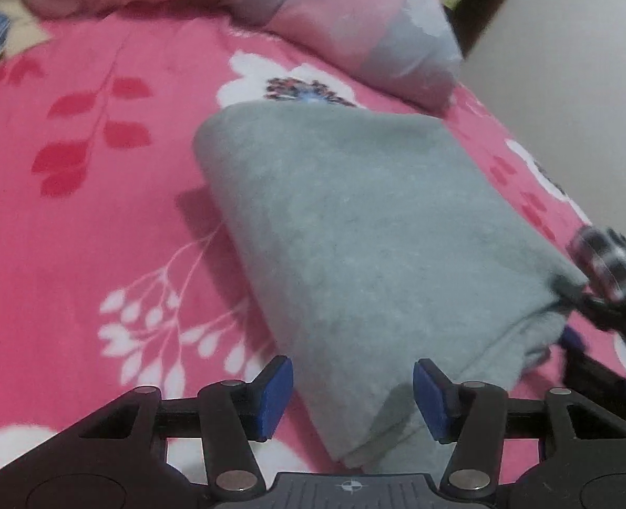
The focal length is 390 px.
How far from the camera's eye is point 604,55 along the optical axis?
1.152 metres

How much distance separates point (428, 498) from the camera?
0.054 metres

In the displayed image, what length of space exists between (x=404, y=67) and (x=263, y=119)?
410 mm

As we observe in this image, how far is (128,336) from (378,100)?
0.506m

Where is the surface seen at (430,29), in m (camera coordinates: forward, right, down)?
(0.533, 0.176, -0.360)

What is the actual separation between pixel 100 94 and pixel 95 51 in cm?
10.8

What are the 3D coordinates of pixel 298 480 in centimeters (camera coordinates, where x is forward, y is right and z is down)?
(6.1, -0.3, 3.9)

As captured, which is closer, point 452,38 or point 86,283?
point 86,283

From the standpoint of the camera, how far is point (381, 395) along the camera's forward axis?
149 mm

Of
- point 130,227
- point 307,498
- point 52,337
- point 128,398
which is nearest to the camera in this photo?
point 307,498

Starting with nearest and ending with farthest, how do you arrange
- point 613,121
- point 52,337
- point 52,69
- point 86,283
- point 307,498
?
point 307,498 → point 52,337 → point 86,283 → point 52,69 → point 613,121

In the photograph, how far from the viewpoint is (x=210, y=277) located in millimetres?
241

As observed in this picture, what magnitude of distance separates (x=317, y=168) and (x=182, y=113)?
196 millimetres

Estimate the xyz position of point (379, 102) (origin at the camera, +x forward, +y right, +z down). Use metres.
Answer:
(0.563, 0.097, -0.232)

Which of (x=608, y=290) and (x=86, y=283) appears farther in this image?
(x=608, y=290)

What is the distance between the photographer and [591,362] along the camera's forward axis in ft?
0.852

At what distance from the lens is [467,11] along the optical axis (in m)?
2.237

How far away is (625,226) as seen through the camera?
1.127 metres

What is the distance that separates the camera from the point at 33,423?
137 mm

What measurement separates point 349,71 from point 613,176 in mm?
1230

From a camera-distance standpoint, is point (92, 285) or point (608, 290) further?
point (608, 290)

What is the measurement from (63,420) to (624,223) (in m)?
1.618

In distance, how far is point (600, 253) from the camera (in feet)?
1.505
